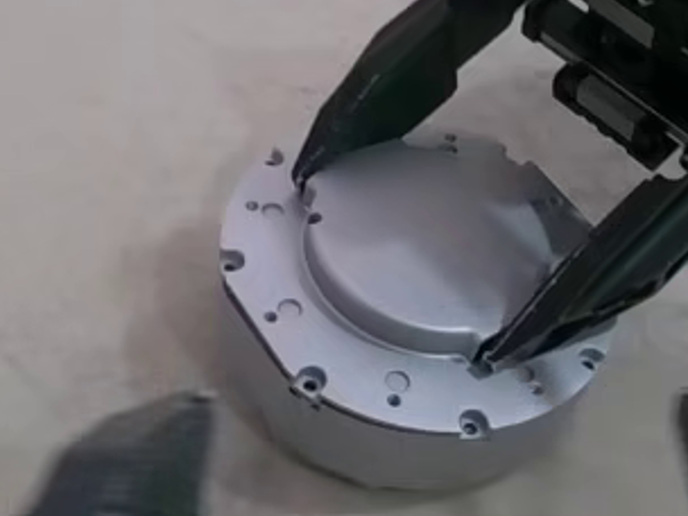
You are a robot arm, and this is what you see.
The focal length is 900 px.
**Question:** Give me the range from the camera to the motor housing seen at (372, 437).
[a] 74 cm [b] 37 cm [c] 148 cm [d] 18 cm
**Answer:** d

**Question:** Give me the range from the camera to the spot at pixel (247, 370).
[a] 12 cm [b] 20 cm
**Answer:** b

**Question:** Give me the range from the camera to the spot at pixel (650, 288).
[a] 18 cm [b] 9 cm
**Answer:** a

